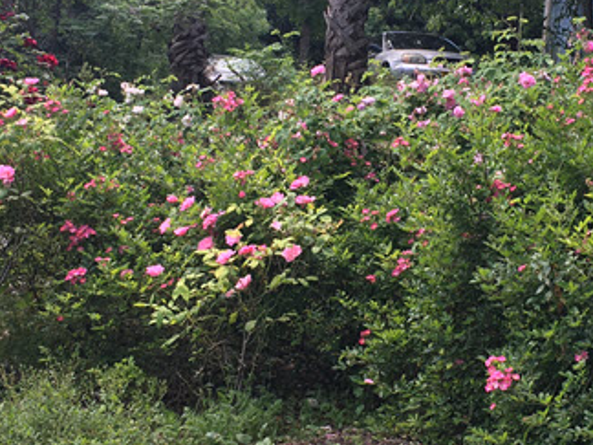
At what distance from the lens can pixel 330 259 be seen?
4.02m

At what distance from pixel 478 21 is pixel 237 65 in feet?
17.9

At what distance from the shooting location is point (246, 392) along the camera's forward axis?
3887 millimetres

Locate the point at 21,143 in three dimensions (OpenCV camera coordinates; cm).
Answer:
(-131, -38, 417)

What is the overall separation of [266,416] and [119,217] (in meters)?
1.23

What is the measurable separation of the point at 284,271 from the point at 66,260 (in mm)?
1263

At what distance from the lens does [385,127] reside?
15.3ft

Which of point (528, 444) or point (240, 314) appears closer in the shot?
point (528, 444)

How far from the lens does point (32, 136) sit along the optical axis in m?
4.23

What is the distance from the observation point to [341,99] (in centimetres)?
487

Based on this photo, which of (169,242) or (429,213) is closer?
(429,213)

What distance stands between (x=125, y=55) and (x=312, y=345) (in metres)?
7.90

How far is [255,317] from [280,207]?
513mm

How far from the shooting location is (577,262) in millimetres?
2963

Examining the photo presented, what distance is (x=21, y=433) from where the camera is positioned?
10.1ft

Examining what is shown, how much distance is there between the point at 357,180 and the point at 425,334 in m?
1.27

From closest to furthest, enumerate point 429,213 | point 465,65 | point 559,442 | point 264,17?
point 559,442
point 429,213
point 465,65
point 264,17

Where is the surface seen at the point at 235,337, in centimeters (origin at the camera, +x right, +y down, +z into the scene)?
(-28, 54, 406)

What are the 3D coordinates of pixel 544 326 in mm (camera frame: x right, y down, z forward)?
(917, 385, 3086)

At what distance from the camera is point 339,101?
4.81 meters

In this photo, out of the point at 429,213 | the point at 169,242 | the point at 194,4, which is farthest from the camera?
the point at 194,4

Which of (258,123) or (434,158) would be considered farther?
(258,123)

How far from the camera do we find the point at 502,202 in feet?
10.6
